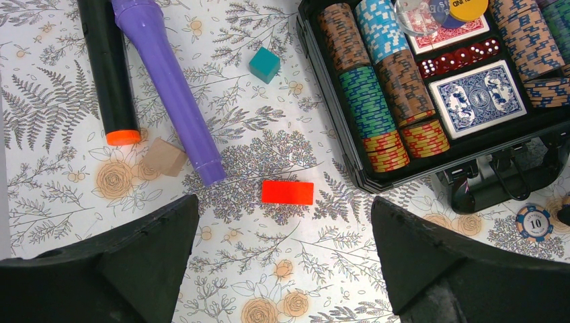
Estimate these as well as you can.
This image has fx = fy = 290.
Judging from the image, the red block near (279, 192) is about 5.4 cm long.
The distance separating the red block near (279, 192) and the blue card deck near (476, 95) is roughly 23.7 cm.
From the image, the width of the red block near (279, 192) is estimated at 2.3 cm.
The camera sees the teal block near (264, 63) at a depth of 31.2 cm.
The width of the teal block near (264, 63) is 3.0 cm.
The blue card deck has a width of 6.5 cm.
